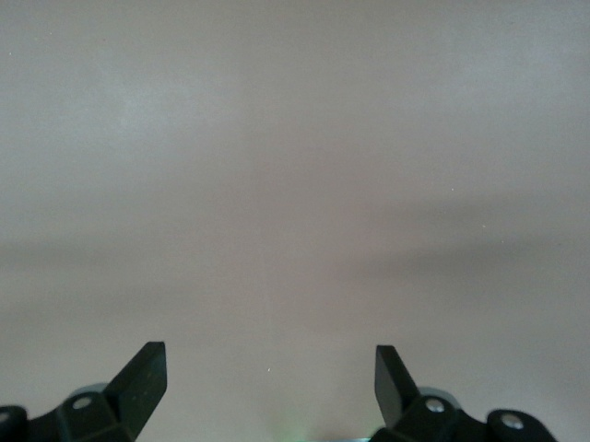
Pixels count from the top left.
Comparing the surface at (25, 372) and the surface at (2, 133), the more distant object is the surface at (25, 372).
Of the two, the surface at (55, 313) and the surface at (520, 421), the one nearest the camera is the surface at (520, 421).
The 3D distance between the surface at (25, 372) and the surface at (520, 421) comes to 78.4 centimetres.
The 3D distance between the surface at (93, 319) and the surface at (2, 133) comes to 32.2 centimetres.
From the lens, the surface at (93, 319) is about 60.0 centimetres away.
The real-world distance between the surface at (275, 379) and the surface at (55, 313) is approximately 39.0 centimetres.
